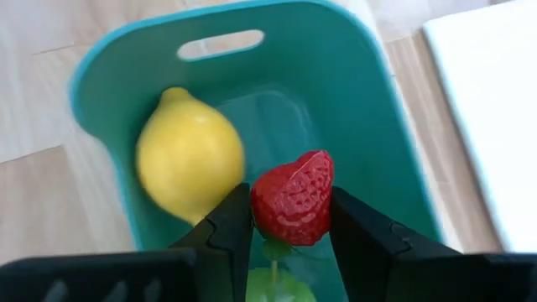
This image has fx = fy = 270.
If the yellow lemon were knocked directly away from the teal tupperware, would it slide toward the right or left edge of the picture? left
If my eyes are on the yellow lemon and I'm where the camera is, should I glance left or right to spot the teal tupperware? right
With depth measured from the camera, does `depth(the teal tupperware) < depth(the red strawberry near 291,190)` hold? no
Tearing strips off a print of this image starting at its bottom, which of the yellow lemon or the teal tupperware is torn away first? the yellow lemon
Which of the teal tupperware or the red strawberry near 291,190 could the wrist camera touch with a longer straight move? the teal tupperware
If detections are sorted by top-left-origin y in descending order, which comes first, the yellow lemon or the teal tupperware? the yellow lemon
